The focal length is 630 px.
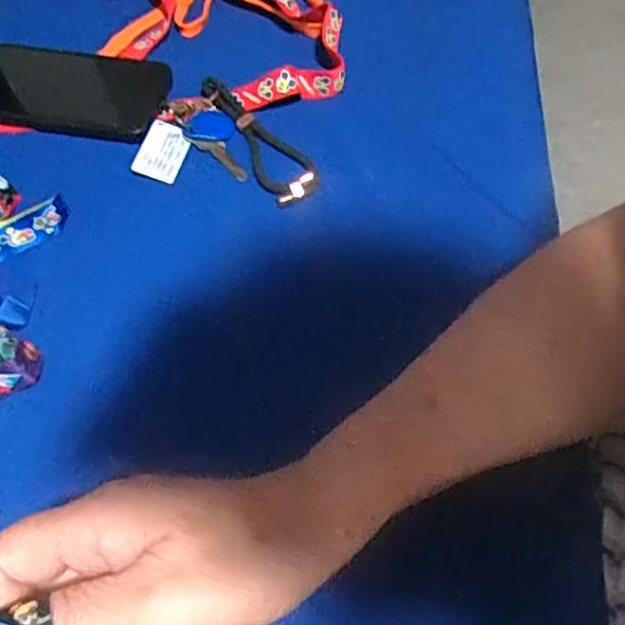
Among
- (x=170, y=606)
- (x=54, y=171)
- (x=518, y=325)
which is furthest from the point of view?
(x=54, y=171)

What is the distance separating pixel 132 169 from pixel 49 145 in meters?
0.068

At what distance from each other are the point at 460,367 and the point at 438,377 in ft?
0.038

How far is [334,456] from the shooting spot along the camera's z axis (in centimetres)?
25.1

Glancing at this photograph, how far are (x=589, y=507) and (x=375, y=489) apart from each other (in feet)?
0.496

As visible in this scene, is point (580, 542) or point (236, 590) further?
point (580, 542)

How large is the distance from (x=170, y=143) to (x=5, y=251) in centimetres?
13.4

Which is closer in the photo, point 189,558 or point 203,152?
point 189,558

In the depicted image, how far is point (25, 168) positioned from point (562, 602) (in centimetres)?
42.3

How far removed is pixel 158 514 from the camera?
22.2cm

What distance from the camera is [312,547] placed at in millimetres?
230

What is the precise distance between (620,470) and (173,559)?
253mm

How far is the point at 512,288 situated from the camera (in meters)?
0.311

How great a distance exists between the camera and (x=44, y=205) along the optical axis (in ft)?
1.337

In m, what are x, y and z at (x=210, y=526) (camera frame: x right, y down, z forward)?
(-0.036, 0.075, 0.221)

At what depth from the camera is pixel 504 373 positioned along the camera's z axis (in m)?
0.281

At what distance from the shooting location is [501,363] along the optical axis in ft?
0.927

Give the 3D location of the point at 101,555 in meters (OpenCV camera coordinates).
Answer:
(-0.076, 0.087, 0.225)

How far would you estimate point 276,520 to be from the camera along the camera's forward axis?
0.752ft

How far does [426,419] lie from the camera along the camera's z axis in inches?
10.49

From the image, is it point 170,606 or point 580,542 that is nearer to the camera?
point 170,606

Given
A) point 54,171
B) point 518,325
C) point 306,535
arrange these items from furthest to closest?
point 54,171 > point 518,325 > point 306,535

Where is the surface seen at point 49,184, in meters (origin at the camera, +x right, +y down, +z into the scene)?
(-0.181, -0.089, 0.432)
